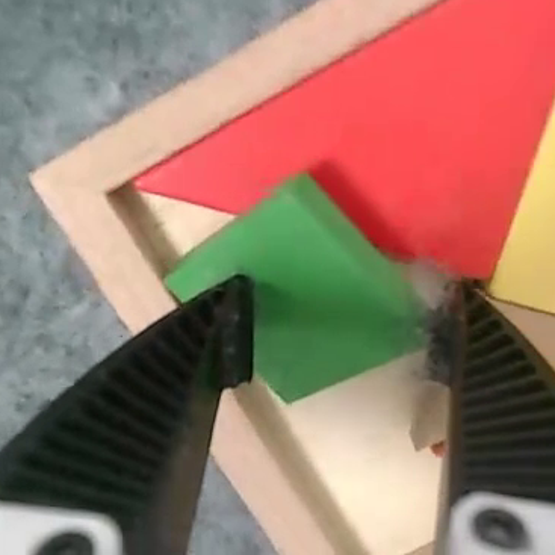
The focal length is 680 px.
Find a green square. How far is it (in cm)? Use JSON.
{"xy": [307, 300], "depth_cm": 12.6}
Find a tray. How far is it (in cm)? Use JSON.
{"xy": [97, 209], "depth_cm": 12.6}
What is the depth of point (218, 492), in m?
0.15
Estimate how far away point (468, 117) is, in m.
0.12
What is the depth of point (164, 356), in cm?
10.3
